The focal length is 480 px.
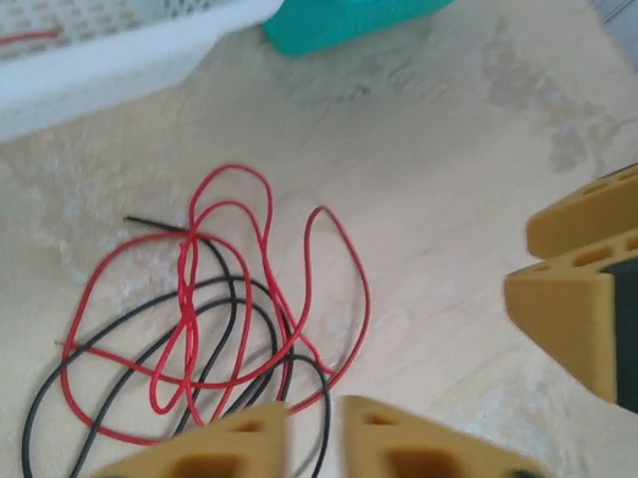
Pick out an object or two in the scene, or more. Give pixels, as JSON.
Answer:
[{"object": "cables", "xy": [214, 320]}]

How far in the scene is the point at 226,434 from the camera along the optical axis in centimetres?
7.5

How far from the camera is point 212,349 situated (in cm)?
27.6

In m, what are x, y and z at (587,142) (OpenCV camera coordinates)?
(0.265, -0.095, 0.475)

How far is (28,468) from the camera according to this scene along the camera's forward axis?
0.732ft

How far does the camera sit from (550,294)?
12.8cm

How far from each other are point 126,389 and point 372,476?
0.741 ft

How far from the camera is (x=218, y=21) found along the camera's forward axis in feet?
0.733

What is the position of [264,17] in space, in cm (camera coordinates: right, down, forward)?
(-2.8, -11.2, 24.0)

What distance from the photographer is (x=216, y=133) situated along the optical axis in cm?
32.3

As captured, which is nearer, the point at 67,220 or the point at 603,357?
the point at 603,357

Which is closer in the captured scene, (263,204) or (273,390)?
(273,390)

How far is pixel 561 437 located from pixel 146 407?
0.294 meters

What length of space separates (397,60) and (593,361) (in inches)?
13.57

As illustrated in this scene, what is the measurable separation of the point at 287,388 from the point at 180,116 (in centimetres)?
18.9

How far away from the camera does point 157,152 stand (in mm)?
303

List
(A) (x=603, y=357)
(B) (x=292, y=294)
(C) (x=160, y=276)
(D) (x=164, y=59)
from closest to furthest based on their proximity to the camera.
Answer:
1. (A) (x=603, y=357)
2. (D) (x=164, y=59)
3. (C) (x=160, y=276)
4. (B) (x=292, y=294)

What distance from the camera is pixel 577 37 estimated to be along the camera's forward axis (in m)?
0.530
